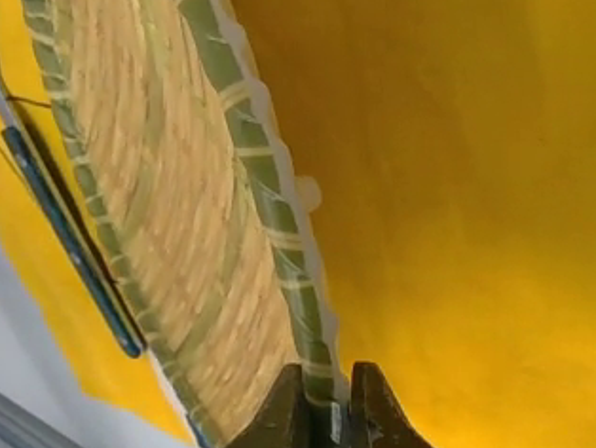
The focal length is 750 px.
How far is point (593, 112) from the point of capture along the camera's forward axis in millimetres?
128

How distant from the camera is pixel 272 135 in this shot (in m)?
0.121

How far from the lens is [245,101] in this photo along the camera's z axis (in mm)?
120

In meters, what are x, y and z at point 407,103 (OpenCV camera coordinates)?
(0.023, -0.025, 0.157)

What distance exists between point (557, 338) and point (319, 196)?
6.8cm

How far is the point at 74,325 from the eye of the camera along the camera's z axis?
389mm

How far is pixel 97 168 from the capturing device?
241mm

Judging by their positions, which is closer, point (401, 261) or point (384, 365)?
point (401, 261)

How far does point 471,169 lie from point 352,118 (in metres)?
0.031

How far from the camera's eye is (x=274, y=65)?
17.7 cm

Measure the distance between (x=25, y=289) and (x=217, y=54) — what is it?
13.13 inches

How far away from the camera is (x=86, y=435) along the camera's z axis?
0.514 metres

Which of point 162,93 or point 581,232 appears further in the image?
point 162,93

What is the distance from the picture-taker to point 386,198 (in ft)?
0.578

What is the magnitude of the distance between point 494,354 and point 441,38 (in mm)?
79

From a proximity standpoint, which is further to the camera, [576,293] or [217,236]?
[217,236]

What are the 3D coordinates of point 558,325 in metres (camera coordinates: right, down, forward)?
(0.058, 0.022, 0.159)

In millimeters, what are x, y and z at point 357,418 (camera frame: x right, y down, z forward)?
(9, 31, 115)

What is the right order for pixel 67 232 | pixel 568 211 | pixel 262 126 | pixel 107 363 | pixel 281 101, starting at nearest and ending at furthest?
pixel 262 126, pixel 568 211, pixel 281 101, pixel 67 232, pixel 107 363

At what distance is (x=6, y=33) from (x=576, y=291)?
0.207 m

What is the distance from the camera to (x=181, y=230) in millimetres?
216

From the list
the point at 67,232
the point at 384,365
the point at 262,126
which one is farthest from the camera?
the point at 67,232

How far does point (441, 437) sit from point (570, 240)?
0.298 feet
